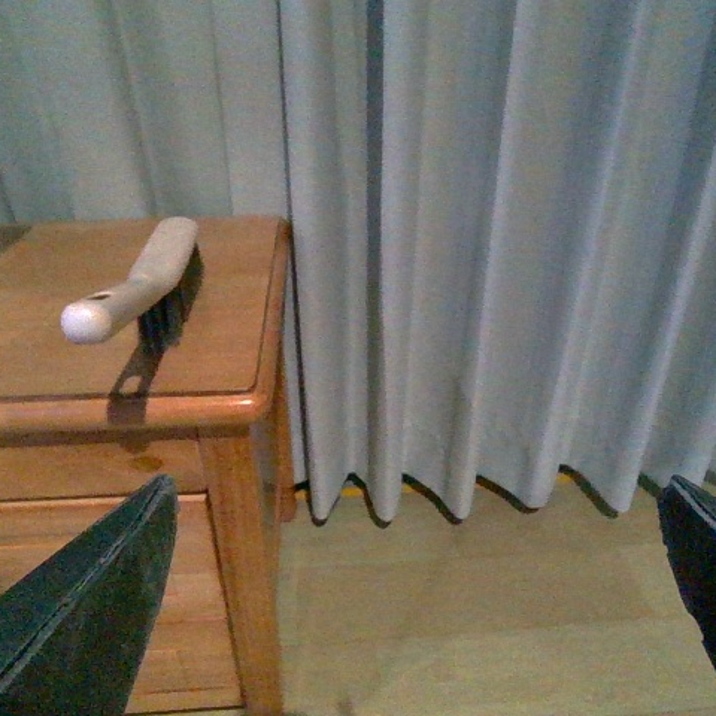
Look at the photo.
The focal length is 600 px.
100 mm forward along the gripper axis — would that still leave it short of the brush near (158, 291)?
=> Yes.
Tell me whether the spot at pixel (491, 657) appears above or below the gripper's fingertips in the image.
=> Below.
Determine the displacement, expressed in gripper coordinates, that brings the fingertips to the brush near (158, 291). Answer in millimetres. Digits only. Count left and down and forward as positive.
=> (+151, +90, +300)
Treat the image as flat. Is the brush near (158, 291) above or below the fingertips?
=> Above.
